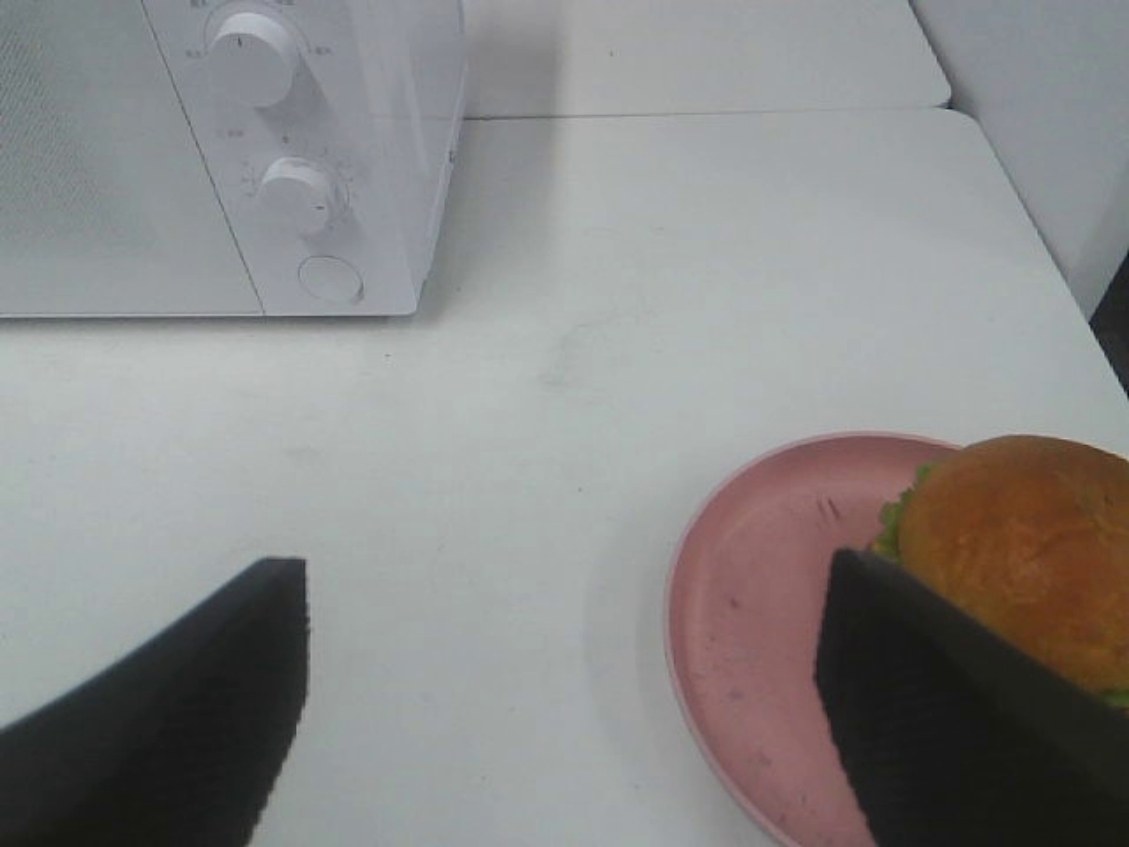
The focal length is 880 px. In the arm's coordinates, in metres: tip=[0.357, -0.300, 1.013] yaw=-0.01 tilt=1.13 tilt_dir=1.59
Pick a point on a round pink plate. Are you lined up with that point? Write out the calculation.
Round pink plate: at (759, 618)
Where the gripper would land if it went straight down: below the image
Offset right in the image ≈ 0.081 m
Offset up in the image ≈ 0.139 m
Image right, in the arm's axes = (cos(yaw), sin(yaw)) = (cos(-0.01), sin(-0.01)) = (1.000, -0.010)
Image up, in the arm's axes = (-sin(yaw), cos(yaw)) = (0.010, 1.000)
Move = offset right * image right + offset up * image up = 0.081 * (1.000, -0.010) + 0.139 * (0.010, 1.000) = (0.082, 0.138) m
Target = tip + move = (0.357, -0.300) + (0.082, 0.138) = (0.439, -0.162) m
Length of the move = sqrt(0.082^2 + 0.138^2) = 0.161 m
Lined up (within 0.02 m)? 0.161 >= 0.02, so no
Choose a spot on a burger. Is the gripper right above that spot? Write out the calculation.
Burger: at (1032, 532)
Where the gripper would land if it went straight down: below the image
Offset right in the image ≈ 0.160 m
Offset up in the image ≈ 0.117 m
Image right, in the arm's axes = (cos(yaw), sin(yaw)) = (cos(-0.01), sin(-0.01)) = (1.000, -0.010)
Image up, in the arm's axes = (-sin(yaw), cos(yaw)) = (0.010, 1.000)
Move = offset right * image right + offset up * image up = 0.160 * (1.000, -0.010) + 0.117 * (0.010, 1.000) = (0.161, 0.115) m
Target = tip + move = (0.357, -0.300) + (0.161, 0.115) = (0.518, -0.185) m
Length of the move = sqrt(0.161^2 + 0.115^2) = 0.198 m
Lined up (within 0.02 m)? 0.198 >= 0.02, so no
